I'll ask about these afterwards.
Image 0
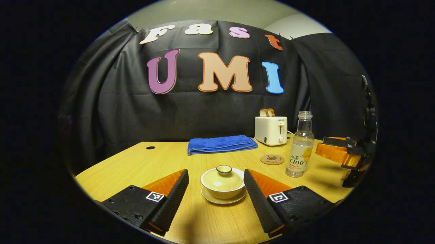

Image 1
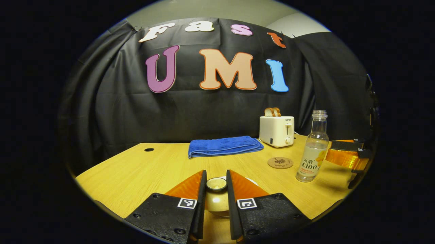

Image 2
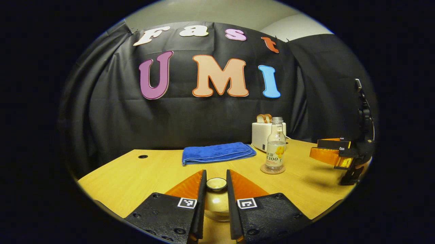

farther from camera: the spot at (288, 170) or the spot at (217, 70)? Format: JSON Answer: {"answer": "spot at (217, 70)"}
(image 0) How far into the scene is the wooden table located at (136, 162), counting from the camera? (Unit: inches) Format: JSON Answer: {"answer_in": 11.7}
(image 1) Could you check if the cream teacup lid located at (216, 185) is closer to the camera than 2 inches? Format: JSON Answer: {"answer": false}
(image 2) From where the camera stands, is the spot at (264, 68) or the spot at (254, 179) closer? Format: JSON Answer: {"answer": "spot at (254, 179)"}
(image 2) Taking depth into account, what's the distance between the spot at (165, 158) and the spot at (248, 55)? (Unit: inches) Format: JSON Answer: {"answer_in": 36.1}
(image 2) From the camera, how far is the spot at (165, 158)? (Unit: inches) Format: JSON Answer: {"answer_in": 18.0}
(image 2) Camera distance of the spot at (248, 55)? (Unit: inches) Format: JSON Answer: {"answer_in": 24.6}
